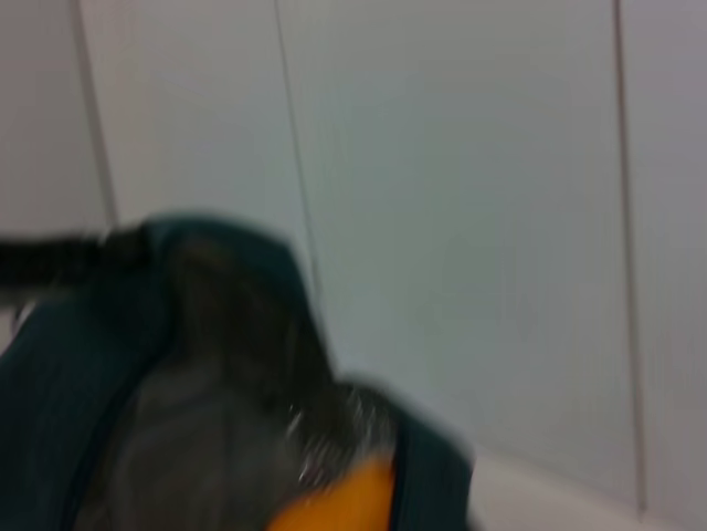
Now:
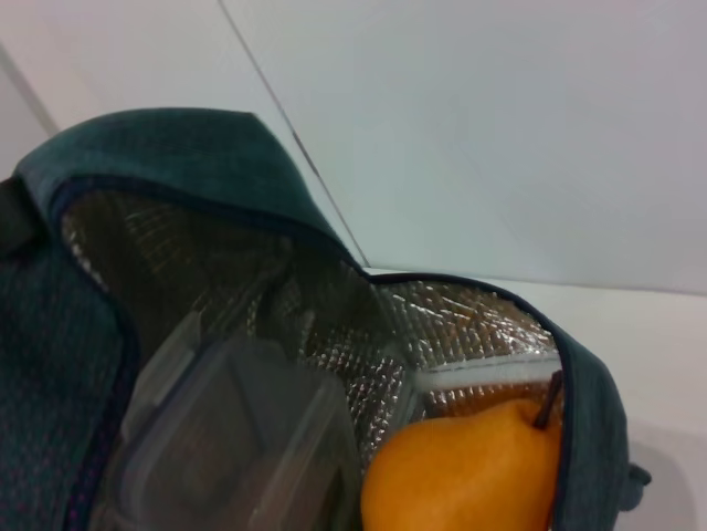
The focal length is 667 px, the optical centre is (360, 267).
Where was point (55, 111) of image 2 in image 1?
[113, 177]
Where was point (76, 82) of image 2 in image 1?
[145, 164]
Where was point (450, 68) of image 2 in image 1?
[435, 273]
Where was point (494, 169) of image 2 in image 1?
[443, 356]
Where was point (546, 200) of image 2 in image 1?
[473, 394]
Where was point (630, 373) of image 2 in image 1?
out of view
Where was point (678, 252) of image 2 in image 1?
[553, 468]
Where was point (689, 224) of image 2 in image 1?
[565, 448]
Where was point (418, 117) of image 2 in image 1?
[402, 297]
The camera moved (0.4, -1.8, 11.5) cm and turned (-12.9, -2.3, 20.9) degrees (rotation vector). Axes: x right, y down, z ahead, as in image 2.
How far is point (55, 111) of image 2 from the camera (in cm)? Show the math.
In image 1: (113, 177)
Lens distortion: small
With the camera's turn undone = (113, 177) rotated by (12.9, 2.3, -20.9) degrees = (89, 117)
Shift in x = 89 - 55 = 34 px
Pixels from centre = 89 - 360 = -271 px
Depth = (focal length * move right - pixels from centre * move ahead) / shift = (667 * 0.4 - (-271) * 11.5) / 34 = (266.8 - (-3116.5)) / 34 = 3383.3 / 34 = 99.5 cm
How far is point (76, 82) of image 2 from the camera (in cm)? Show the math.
In image 1: (145, 164)
Lens distortion: small
With the camera's turn undone = (145, 164) rotated by (12.9, 2.3, -20.9) degrees = (113, 92)
Shift in x = 113 - 76 = 37 px
Pixels from centre = 113 - 360 = -247 px
Depth = (focal length * move right - pixels from centre * move ahead) / shift = (667 * 0.4 - (-247) * 11.5) / 37 = (266.8 - (-2840.5)) / 37 = 3107.3 / 37 = 84.0 cm
